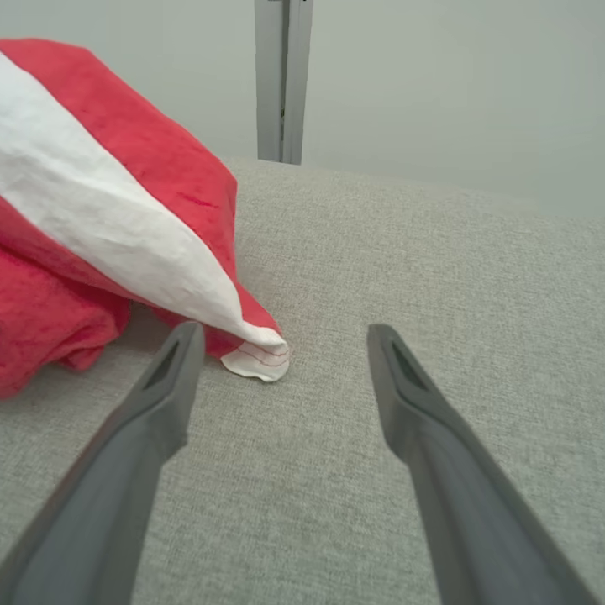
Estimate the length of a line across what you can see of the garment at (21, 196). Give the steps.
Physical size ≈ 12.1 cm
Endpoints: (11, 40), (34, 371)
Size in pixels = sqrt((34 - 11)^2 + (371 - 40)^2) = 332 px
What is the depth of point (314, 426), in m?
0.169
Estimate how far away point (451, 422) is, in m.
0.076
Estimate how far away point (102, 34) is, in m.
0.628
